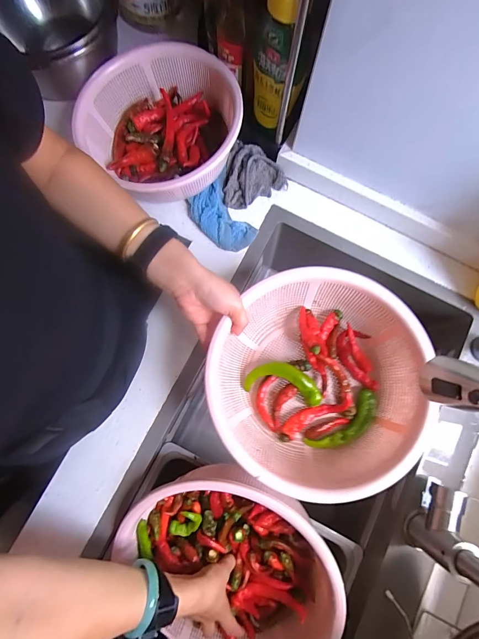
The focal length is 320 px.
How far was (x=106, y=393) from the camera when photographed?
409 millimetres

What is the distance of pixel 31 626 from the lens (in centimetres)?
27.5

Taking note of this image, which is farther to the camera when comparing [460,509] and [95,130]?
[95,130]

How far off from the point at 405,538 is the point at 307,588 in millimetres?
164

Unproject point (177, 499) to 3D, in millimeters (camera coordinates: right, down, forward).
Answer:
(-96, 280, 502)

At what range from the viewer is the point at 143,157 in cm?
53.1

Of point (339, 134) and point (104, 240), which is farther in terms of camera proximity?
point (339, 134)

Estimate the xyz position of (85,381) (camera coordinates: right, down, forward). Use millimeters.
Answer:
(-183, 74, 384)

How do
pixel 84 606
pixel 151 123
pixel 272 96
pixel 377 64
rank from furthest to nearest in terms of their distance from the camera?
pixel 151 123 → pixel 272 96 → pixel 377 64 → pixel 84 606

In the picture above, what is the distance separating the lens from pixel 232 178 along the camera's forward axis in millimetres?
529

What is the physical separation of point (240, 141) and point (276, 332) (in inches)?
13.08

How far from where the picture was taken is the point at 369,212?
21.31 inches

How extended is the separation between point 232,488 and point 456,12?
0.54 meters

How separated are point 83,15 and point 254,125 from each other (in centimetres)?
36.5

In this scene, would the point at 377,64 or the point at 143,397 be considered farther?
the point at 143,397

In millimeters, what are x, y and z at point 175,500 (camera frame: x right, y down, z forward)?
(-100, 281, 501)

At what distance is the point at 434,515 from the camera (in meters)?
0.42

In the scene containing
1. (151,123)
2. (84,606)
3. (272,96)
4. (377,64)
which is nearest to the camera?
(84,606)

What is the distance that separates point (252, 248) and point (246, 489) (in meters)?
0.36

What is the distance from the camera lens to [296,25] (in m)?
0.38

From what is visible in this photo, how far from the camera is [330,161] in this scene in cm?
54.9

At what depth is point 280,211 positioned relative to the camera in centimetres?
55.3

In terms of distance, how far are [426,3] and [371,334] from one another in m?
0.35
